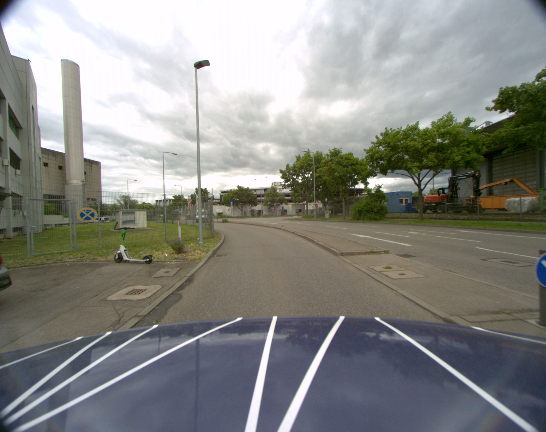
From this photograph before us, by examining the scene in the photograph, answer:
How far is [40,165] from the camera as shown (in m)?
26.9

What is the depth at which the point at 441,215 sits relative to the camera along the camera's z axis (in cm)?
2106

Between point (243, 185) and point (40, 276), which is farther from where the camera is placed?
point (243, 185)

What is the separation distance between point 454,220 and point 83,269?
26.4 metres

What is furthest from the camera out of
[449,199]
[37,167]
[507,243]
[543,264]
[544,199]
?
[37,167]

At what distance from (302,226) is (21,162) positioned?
3141 cm

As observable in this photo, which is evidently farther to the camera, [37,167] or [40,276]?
[37,167]

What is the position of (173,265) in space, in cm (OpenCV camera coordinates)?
(-330, 164, 667)

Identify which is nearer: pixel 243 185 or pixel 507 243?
pixel 507 243

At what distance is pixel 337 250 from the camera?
768 cm

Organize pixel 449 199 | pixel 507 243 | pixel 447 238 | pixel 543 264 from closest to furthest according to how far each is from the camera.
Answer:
pixel 543 264
pixel 507 243
pixel 447 238
pixel 449 199

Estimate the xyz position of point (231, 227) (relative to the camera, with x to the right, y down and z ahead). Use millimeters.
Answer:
(-4589, 1308, 22101)

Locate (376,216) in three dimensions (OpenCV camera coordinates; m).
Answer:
(11.66, 0.12, 22.21)

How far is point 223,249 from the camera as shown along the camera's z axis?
32.3ft

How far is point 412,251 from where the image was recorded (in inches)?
296

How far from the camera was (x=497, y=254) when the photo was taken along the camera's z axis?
673 centimetres

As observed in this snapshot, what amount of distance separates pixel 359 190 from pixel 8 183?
7114 centimetres

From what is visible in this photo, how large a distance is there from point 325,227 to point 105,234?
61.2 feet

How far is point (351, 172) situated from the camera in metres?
24.9

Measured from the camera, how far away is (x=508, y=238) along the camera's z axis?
9806mm

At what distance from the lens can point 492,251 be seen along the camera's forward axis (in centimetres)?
701

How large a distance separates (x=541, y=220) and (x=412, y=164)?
8.90 m

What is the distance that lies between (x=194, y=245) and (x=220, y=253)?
2.09 metres
